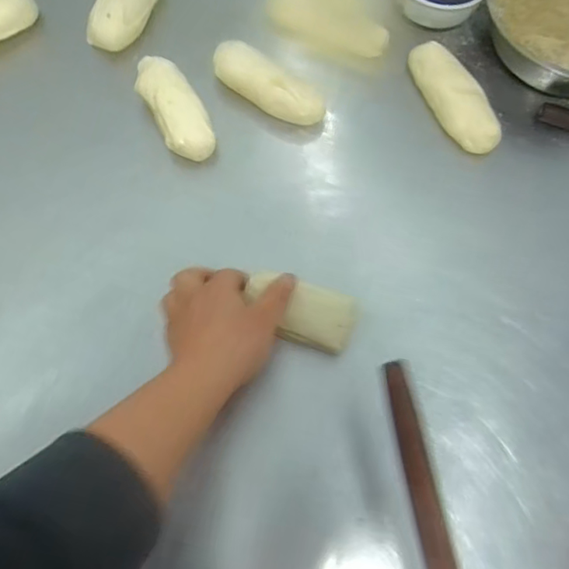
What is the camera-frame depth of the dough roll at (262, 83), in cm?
57.8
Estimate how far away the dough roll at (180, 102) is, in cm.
56.5
